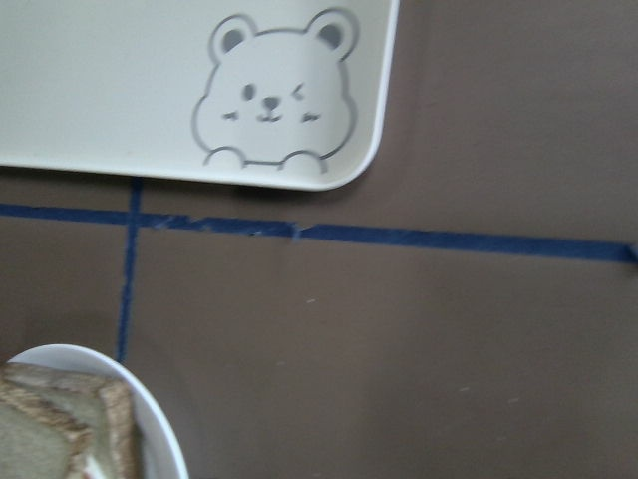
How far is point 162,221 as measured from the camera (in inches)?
12.68

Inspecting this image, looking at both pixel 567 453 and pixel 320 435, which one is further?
pixel 320 435

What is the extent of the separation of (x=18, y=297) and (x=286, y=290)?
23.1 cm

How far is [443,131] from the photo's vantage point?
0.263 m

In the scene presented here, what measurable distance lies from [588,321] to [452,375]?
77 millimetres

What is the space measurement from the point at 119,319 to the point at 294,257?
143 millimetres

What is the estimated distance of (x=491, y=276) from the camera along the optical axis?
25.5 centimetres

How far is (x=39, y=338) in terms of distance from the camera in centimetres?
35.6

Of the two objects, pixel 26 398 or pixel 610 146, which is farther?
pixel 26 398

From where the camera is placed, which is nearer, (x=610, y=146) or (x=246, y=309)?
(x=610, y=146)

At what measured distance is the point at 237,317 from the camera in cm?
30.1

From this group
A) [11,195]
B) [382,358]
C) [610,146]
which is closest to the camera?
[610,146]

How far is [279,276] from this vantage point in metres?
0.292

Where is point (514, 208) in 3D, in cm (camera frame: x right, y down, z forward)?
(10.6, -1.6, 25.1)

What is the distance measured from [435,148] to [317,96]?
7.9 cm

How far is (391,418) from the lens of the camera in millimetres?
269

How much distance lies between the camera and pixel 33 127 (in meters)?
0.362

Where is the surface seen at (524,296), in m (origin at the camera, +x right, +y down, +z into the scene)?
(0.111, 0.032, 0.249)

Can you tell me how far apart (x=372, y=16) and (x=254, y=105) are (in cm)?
9.0

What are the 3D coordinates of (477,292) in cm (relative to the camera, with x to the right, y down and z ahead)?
(8.7, 3.1, 25.7)

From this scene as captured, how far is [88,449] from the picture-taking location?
260 millimetres

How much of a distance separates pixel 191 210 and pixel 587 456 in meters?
0.273

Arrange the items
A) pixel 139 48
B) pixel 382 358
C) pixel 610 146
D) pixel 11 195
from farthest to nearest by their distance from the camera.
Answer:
pixel 11 195, pixel 139 48, pixel 382 358, pixel 610 146
